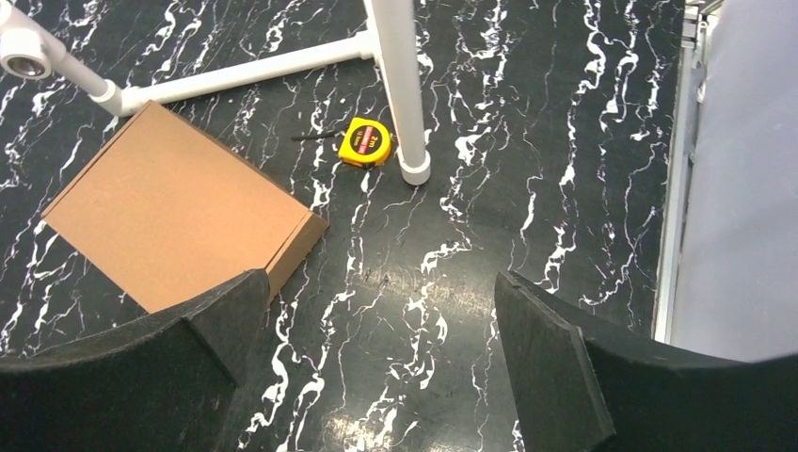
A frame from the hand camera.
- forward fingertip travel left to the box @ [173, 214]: 22.0 centimetres
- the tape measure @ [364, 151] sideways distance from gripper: 3.0 centimetres left
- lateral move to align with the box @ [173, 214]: 23.8 centimetres left
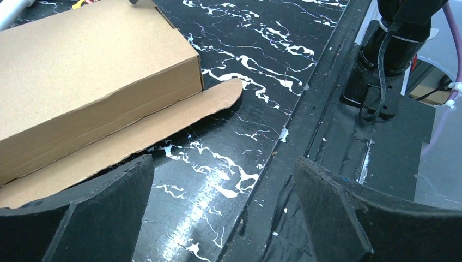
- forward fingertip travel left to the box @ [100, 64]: 15.0 centimetres
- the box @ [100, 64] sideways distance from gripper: 14.2 centimetres left
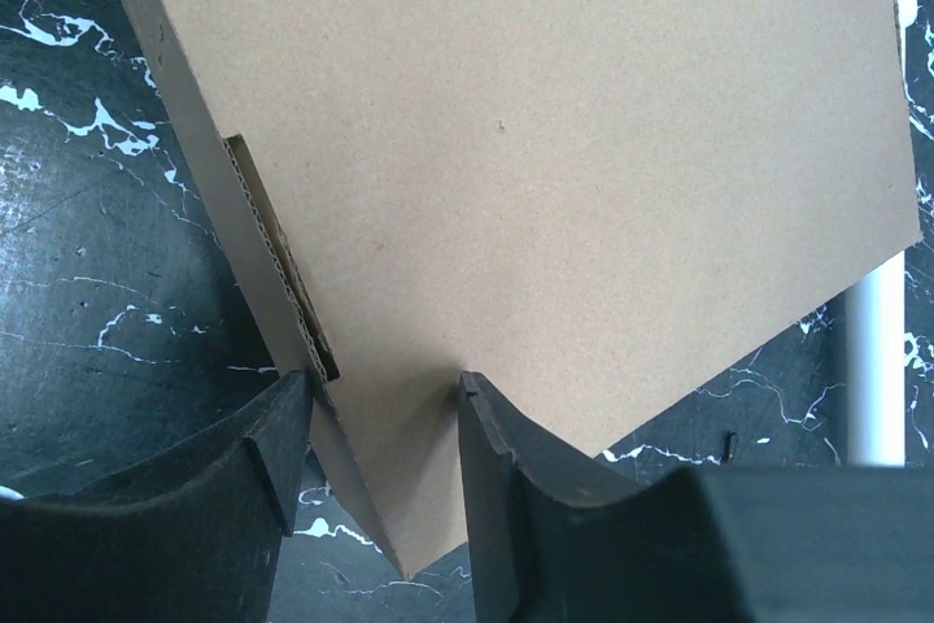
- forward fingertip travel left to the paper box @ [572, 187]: 4.7 centimetres
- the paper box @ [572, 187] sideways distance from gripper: 5.4 centimetres right
